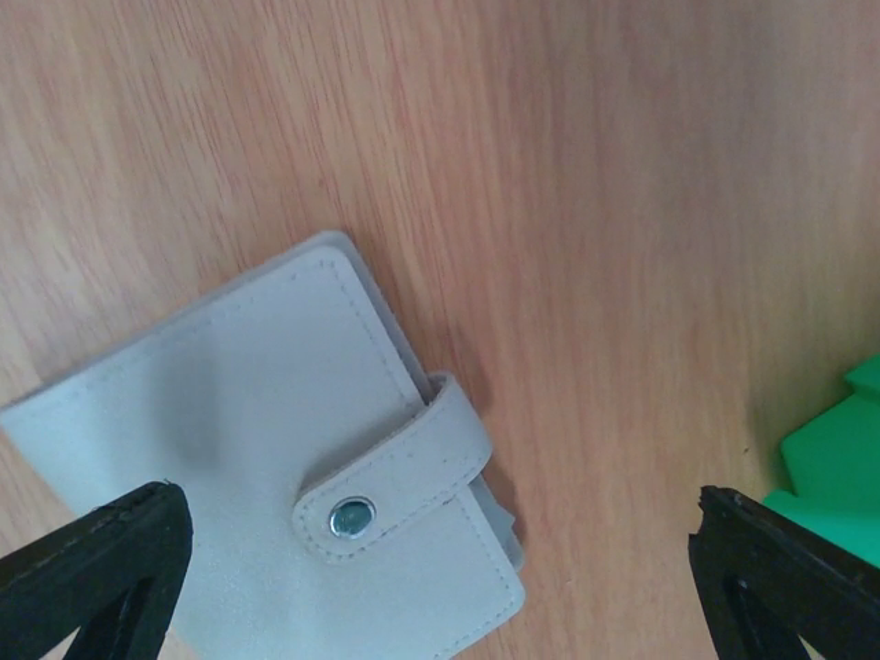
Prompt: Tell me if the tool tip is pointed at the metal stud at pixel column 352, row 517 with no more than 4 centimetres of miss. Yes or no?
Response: Yes

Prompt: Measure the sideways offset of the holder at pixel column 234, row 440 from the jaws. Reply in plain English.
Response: 4.2 centimetres left, roughly.

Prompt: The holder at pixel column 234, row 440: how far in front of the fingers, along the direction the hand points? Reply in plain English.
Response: Around 1.7 centimetres forward.

